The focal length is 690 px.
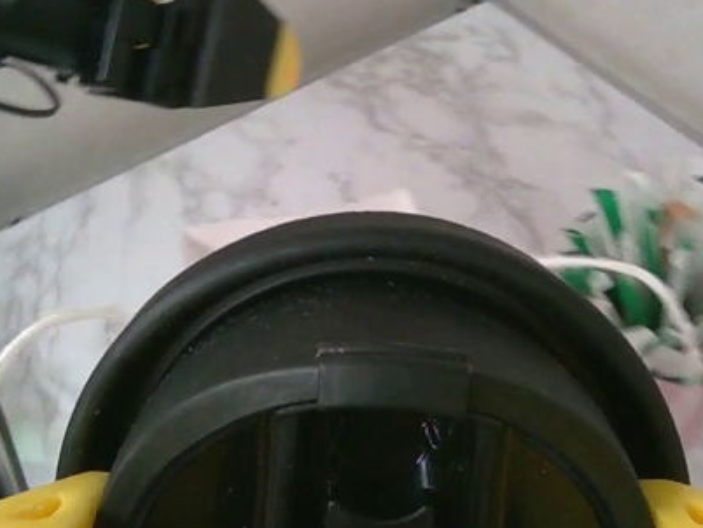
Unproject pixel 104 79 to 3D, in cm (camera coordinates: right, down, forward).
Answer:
(-10.2, -7.6, 28.5)

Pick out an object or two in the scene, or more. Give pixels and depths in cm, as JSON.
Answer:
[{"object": "round black lid", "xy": [378, 472], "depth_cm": 7.8}]

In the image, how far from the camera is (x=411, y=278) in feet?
0.29

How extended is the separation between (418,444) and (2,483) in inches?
22.78

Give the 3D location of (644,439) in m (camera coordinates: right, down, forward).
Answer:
(0.039, 0.024, 0.092)

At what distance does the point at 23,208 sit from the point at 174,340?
771mm

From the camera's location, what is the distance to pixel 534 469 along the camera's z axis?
0.07 metres

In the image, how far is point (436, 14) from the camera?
950mm

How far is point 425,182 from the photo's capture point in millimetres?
709

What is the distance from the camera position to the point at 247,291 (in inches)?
3.57

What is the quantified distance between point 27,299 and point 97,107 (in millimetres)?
229

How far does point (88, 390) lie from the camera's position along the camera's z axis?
95mm

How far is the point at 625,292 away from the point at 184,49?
258 millimetres

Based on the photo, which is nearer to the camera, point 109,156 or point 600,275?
point 600,275

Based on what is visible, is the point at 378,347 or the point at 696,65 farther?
the point at 696,65

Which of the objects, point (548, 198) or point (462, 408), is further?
point (548, 198)

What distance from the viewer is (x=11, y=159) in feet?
2.46

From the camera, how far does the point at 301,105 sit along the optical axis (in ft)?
2.62
